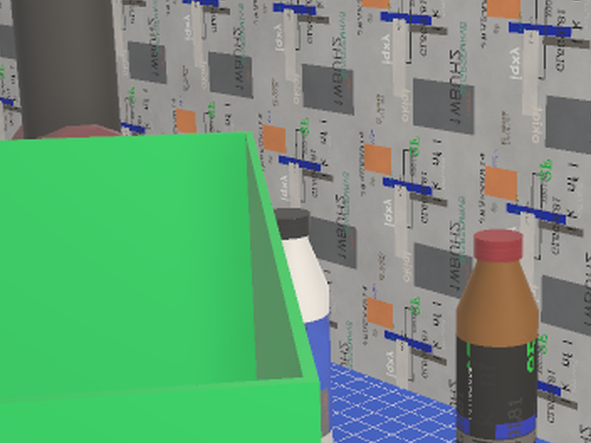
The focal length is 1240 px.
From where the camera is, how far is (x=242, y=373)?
76.3cm

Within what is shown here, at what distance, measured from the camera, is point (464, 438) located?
75.8 centimetres

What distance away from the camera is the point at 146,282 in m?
0.744

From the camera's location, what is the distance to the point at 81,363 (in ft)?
2.470

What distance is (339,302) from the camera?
1.260 metres

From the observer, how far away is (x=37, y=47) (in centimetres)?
87.1

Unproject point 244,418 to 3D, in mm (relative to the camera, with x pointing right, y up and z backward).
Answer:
(-14, -55, -345)

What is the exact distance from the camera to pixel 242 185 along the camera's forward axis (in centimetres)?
73.4

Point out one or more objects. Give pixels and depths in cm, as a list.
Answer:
- bottle (496, 366): 73.3 cm

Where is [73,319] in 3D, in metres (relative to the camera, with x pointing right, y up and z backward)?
(-0.130, -0.058, -0.746)

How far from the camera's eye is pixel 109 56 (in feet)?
2.932
